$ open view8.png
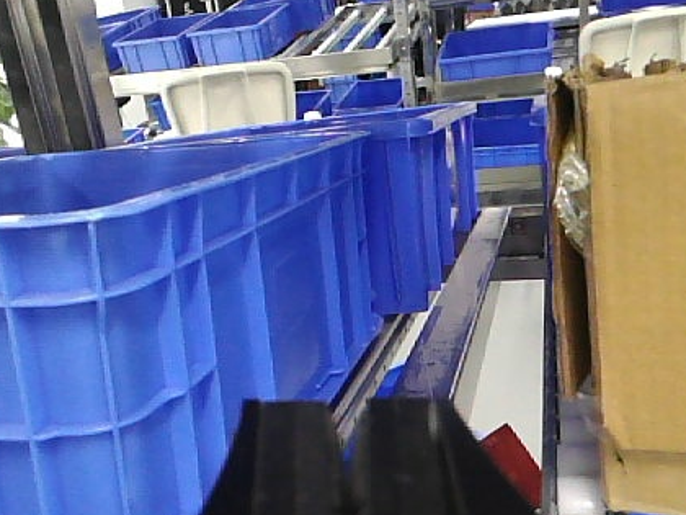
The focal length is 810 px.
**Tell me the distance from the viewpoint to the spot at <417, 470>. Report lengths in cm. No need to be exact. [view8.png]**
10 cm.

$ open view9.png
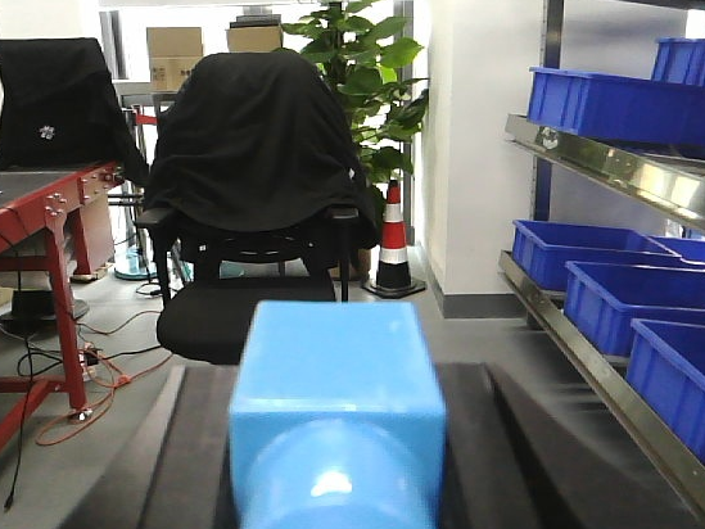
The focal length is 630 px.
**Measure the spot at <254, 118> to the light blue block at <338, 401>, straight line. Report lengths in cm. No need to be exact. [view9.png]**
190 cm.

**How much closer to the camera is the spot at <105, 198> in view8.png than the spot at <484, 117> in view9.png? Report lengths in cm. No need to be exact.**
160 cm.

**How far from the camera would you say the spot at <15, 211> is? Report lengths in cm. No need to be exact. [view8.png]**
69 cm.

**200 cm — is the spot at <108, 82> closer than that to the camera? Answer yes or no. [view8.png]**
Yes.

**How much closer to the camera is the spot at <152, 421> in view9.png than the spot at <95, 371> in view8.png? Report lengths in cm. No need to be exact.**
19 cm.

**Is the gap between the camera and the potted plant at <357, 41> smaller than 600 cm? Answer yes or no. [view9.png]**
Yes.

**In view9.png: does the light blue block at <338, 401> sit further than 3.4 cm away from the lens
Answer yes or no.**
Yes.

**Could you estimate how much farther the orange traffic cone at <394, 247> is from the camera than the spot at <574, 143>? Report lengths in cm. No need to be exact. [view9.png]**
110 cm.

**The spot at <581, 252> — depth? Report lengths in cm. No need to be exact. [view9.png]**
200 cm.

